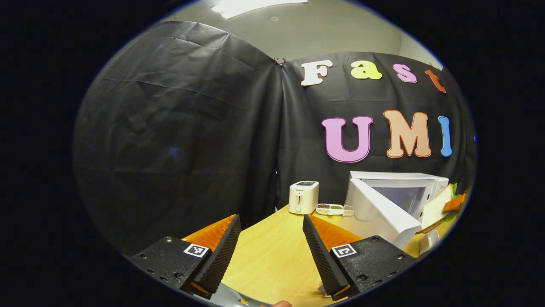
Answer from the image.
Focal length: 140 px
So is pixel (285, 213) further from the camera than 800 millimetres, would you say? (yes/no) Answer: no
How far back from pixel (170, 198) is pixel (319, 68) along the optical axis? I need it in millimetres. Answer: 426
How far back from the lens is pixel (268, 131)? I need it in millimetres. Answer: 812
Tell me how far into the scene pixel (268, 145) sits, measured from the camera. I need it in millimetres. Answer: 811
